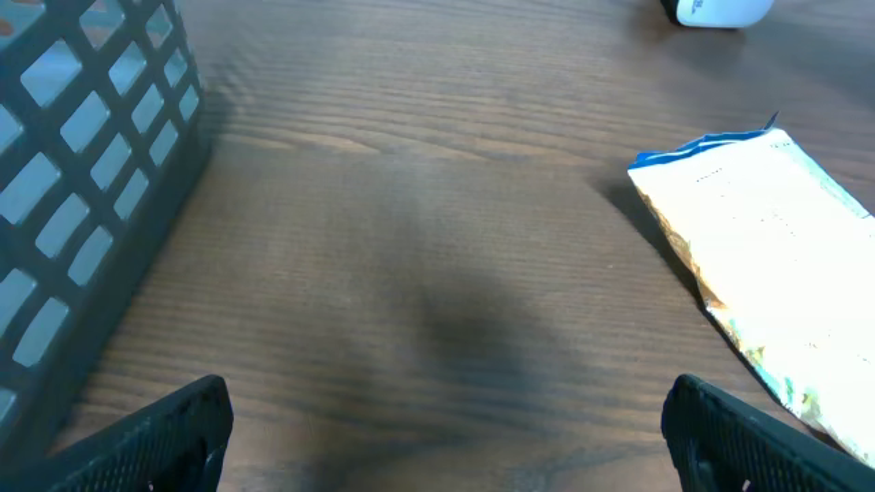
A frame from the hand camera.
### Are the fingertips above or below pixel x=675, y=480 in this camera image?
Above.

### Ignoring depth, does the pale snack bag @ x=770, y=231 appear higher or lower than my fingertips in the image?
Higher.

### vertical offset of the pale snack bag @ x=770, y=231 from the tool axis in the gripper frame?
31 millimetres down.

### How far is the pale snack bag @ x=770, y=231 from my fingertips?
251 millimetres.

